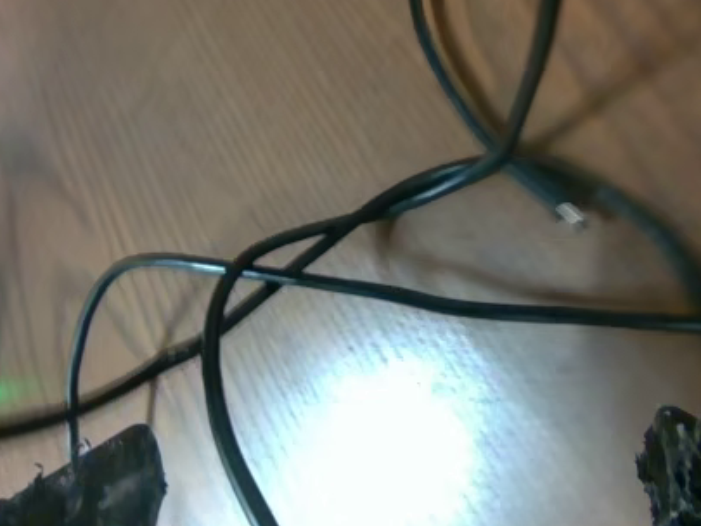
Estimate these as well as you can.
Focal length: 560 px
What distance is the spot at pixel 291,416 from the camera at? Use millimetres. 211 millimeters
What distance is the spot at pixel 293,71 from the camera at? Use millimetres. 218 millimeters
What distance is the spot at pixel 180,90 from the camera at? Use millimetres. 252 millimeters
